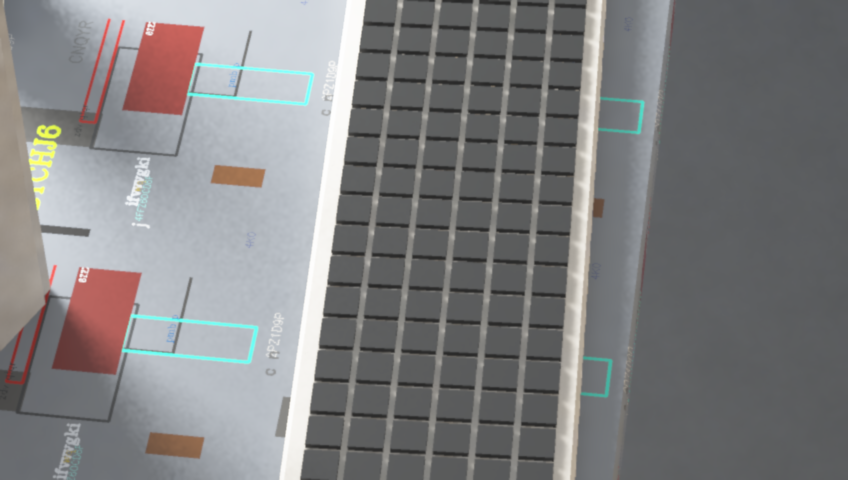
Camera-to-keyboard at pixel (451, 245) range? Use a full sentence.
In camera coordinates, the keyboard at pixel (451, 245) has a depth of 1.48 metres.

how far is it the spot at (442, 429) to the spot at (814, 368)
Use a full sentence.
The segment joining the spot at (442, 429) and the spot at (814, 368) has a length of 1.04 metres.

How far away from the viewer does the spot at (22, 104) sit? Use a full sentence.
Relative to the camera, the spot at (22, 104) sits at a depth of 1.56 metres.

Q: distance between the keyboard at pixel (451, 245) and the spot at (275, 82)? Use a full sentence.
distance from the keyboard at pixel (451, 245) to the spot at (275, 82) is roughly 0.15 metres

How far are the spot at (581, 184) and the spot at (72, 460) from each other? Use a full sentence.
A string stretched from the spot at (581, 184) to the spot at (72, 460) would measure 0.28 metres.

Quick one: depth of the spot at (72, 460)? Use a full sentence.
Looking through the camera, the spot at (72, 460) is about 1.42 metres away.

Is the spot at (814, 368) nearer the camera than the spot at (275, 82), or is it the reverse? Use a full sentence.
In this photo, of the spot at (814, 368) and the spot at (275, 82), the one closer to the camera is the spot at (275, 82).

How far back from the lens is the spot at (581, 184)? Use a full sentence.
Looking through the camera, the spot at (581, 184) is about 1.50 metres away.

